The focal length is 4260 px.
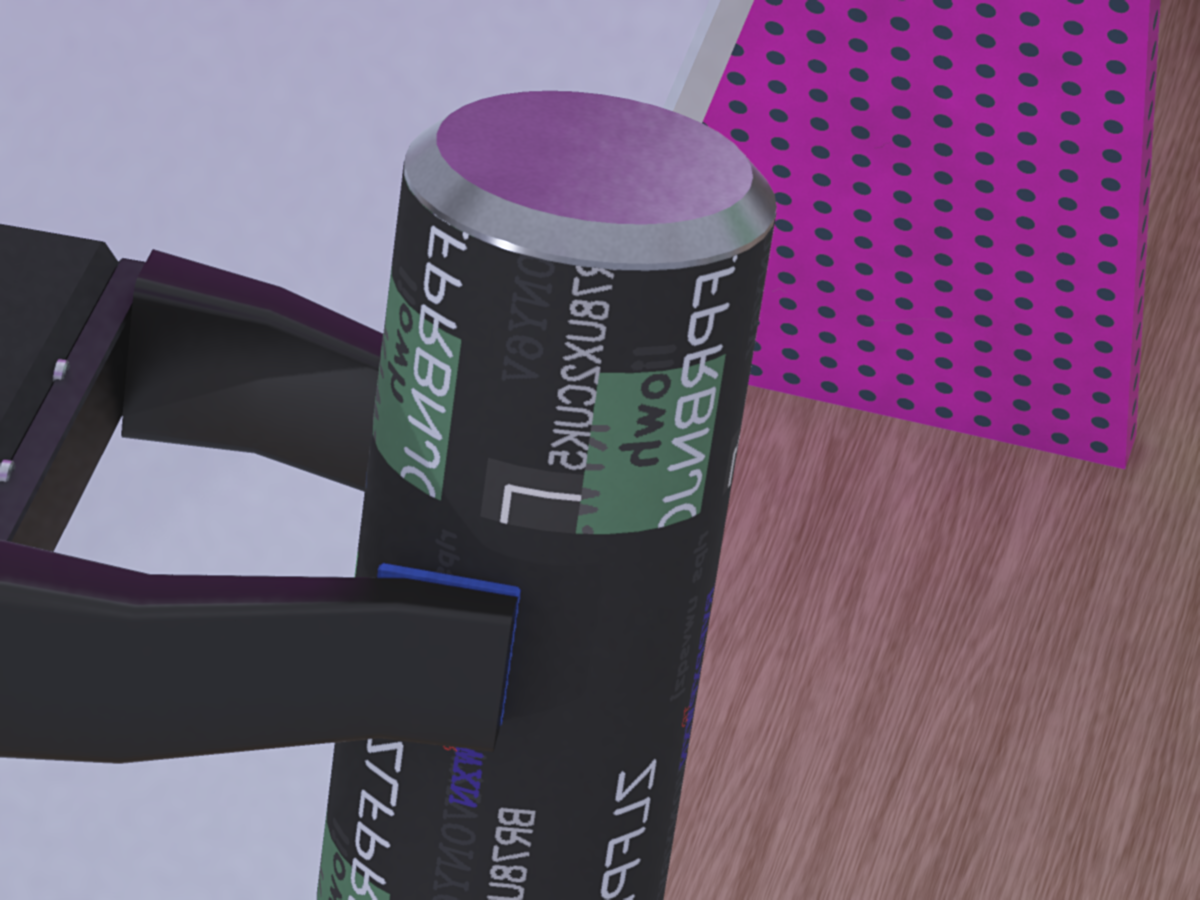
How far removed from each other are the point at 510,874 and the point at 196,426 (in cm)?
9.7

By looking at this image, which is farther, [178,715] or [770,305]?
[770,305]

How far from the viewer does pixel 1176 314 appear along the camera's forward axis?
195.3 centimetres

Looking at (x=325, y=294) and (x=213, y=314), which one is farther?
(x=325, y=294)

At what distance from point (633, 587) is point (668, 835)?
5.3 cm

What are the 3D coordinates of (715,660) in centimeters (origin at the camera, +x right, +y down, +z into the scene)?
(5.0, 9.2, 185.4)

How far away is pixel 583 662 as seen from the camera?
0.609m

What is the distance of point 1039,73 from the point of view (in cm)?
171.4

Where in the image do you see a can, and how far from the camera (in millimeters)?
(556, 483), 594 millimeters

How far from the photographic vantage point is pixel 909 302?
1.858 metres

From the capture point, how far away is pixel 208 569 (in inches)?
37.25

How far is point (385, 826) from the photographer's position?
628mm

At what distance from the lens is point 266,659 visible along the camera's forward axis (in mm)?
590

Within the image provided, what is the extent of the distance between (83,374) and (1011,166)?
1.151 metres

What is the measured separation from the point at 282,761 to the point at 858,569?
981 millimetres

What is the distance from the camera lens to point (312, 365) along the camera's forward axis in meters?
0.664

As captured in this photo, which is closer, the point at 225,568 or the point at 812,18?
the point at 225,568

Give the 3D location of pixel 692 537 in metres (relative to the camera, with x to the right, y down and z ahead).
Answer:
(0.013, 0.013, 0.609)
